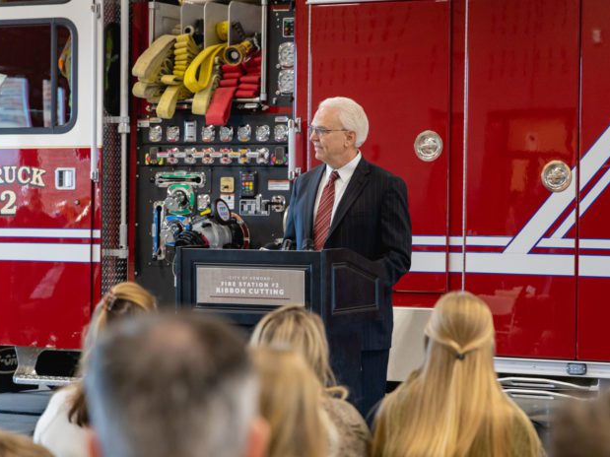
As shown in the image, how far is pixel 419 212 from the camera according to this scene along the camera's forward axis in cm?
1176

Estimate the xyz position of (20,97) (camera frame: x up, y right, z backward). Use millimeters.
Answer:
(873, -1890, -13266)

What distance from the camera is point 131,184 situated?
43.9ft

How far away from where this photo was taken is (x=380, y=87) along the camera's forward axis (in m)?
11.9

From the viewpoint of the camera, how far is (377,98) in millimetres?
11920

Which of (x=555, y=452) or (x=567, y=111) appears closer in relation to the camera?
(x=555, y=452)

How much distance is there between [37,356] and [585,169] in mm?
4168

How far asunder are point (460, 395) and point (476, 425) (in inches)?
4.5

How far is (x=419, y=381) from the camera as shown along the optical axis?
581 cm

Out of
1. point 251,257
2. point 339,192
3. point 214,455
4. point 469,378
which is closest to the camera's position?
point 214,455

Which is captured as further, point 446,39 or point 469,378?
point 446,39

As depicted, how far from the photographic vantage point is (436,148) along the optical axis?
11708 millimetres

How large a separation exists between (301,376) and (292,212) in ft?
21.9

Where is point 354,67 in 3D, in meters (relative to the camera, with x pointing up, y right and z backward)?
(0.97, 0.30, -12.02)

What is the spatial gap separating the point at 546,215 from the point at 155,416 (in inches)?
357

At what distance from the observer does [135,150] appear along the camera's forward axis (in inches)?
524

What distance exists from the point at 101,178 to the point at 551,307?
327 cm

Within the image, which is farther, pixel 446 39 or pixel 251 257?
pixel 446 39

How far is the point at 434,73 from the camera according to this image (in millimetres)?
11731

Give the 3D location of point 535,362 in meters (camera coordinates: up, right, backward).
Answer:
(-0.76, 1.31, -11.35)

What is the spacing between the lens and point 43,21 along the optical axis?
13101 mm

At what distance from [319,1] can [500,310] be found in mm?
2191

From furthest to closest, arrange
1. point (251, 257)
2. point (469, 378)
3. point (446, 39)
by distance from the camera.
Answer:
point (446, 39), point (251, 257), point (469, 378)
